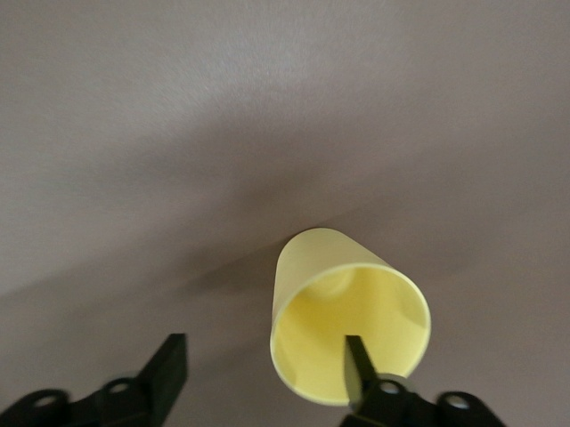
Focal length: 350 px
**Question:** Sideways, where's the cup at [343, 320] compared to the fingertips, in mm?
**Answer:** 46 mm right.

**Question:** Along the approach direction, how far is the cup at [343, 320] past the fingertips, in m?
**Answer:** Around 0.06 m forward.

